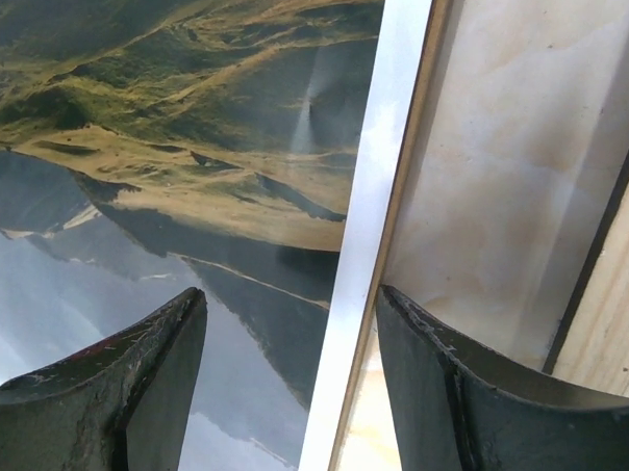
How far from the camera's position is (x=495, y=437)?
63mm

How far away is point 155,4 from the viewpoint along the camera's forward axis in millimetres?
161

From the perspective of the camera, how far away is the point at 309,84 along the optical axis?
13.9cm

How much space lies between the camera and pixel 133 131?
187 millimetres

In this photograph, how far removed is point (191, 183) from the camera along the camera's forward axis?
0.179 m

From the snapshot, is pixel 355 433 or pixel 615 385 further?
pixel 355 433

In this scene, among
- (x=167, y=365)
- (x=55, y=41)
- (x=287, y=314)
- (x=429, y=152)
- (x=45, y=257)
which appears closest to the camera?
(x=167, y=365)

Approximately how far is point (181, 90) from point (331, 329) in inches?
4.11

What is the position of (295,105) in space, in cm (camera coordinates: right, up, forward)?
(-0.6, 4.2, 14.4)

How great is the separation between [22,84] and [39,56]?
0.080 ft

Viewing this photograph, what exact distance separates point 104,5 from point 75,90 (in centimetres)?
4.3

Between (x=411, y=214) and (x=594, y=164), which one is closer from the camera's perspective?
(x=594, y=164)

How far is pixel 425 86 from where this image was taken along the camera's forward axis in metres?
0.124

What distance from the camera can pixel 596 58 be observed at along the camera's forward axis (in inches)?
4.10

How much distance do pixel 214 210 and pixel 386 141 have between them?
78mm

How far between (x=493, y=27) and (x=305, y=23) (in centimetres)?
5.3

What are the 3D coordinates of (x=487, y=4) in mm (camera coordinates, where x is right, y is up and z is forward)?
(43, 57, 111)

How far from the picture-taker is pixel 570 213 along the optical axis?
11.7cm

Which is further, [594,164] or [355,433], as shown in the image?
[355,433]

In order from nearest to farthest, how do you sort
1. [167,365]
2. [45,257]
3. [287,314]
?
1. [167,365]
2. [287,314]
3. [45,257]

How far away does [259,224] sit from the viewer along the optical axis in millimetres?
167

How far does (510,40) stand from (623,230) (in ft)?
0.173

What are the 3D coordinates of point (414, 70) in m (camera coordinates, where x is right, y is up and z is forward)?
(0.027, 0.044, 0.120)
